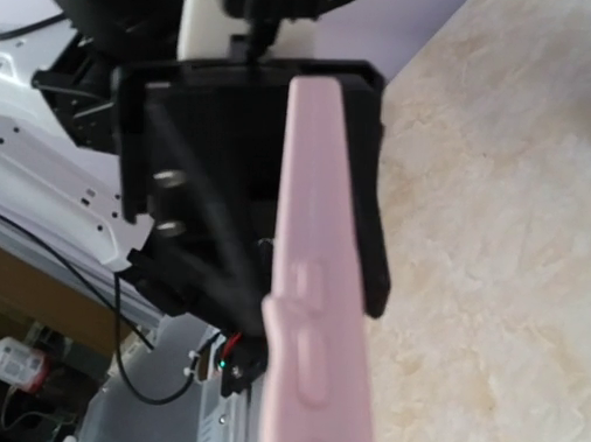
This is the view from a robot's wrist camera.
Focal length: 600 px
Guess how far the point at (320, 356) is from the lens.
2.7 inches from the camera.

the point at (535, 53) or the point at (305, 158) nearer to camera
The point at (305, 158) is nearer.

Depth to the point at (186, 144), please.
It's roughly 7.2 inches from the lens.

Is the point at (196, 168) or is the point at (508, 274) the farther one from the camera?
The point at (508, 274) is farther.

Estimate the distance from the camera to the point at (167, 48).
It's 10.3 inches away.

